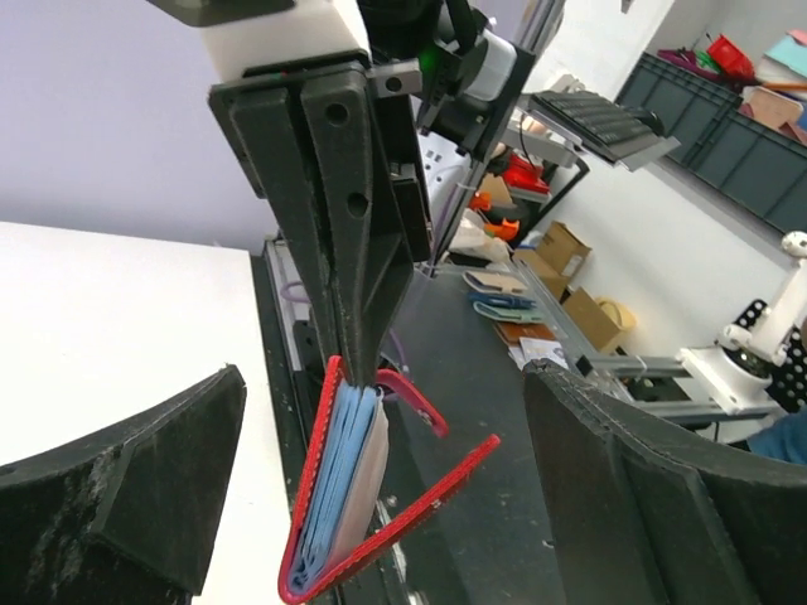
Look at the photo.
Operator: What's the spacing between the jaw tips and the card holder at column 304, row 504?
a) 0.050 m
b) 0.023 m
Robot: a
